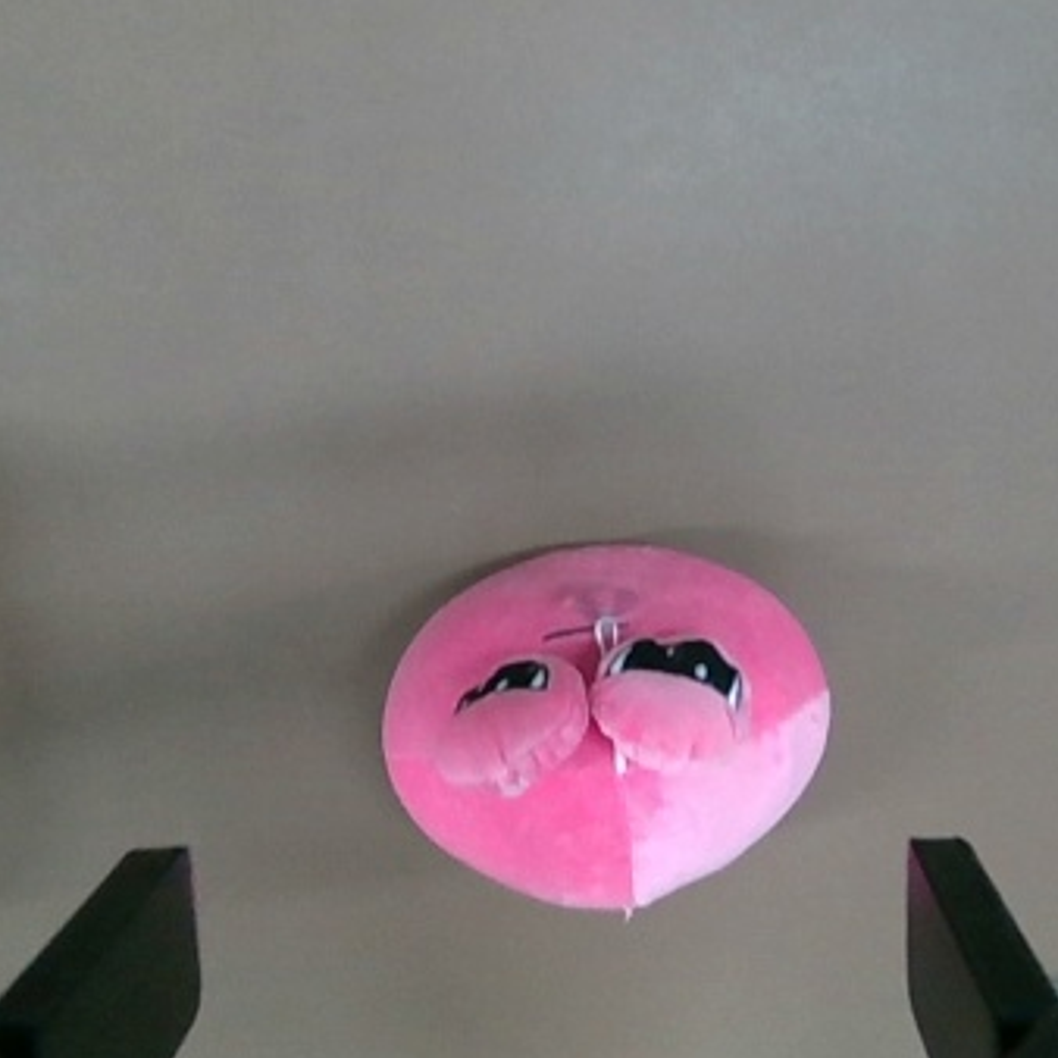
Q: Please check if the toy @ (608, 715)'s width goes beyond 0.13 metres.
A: Yes.
